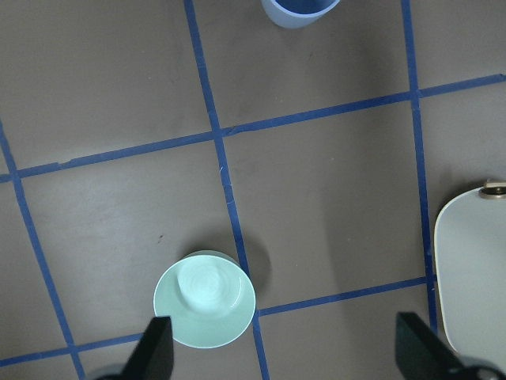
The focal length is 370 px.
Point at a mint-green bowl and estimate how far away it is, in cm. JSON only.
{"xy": [206, 293], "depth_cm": 47.2}
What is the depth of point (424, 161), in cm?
44.6
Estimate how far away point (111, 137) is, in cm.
42.6
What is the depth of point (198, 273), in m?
0.464
